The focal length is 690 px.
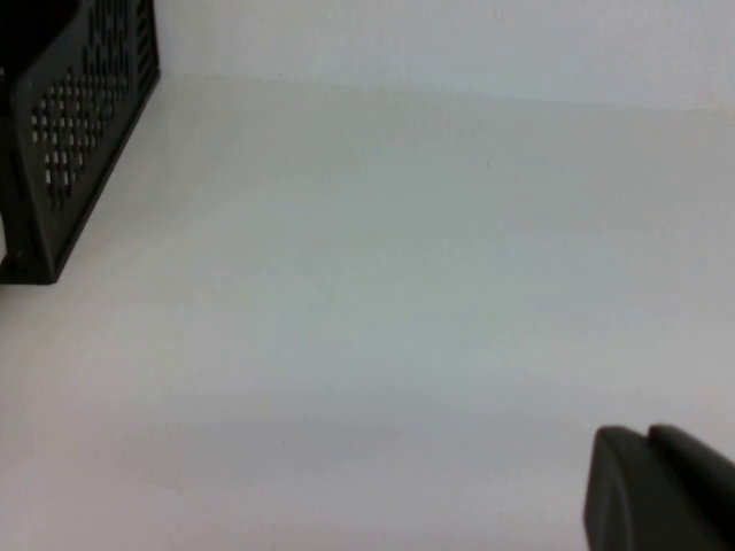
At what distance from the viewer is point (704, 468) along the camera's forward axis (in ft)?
0.322

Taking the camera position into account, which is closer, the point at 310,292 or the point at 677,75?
the point at 310,292

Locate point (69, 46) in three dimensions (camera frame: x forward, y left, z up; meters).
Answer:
(0.373, 0.157, 0.129)

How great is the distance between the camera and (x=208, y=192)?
439 millimetres

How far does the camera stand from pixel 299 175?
0.464m

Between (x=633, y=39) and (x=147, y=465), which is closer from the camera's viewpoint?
(x=147, y=465)

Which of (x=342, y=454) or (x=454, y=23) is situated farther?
(x=454, y=23)

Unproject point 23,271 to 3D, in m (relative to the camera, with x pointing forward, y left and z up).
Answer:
(0.355, 0.173, 0.010)

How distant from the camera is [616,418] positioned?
323mm

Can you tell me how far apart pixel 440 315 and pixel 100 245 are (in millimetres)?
191

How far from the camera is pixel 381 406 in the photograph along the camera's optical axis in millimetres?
315

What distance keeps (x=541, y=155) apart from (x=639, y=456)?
0.440m

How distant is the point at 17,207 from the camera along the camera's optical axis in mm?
331

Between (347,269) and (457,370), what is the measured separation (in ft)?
0.302

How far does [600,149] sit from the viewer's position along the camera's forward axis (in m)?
0.530

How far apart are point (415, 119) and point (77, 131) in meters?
0.254

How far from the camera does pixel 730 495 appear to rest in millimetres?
91

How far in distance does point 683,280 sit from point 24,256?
36.1cm

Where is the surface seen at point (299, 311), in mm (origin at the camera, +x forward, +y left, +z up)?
(360, 34, -11)

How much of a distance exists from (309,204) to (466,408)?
18.0 cm

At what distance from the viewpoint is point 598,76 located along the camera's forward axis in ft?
1.921
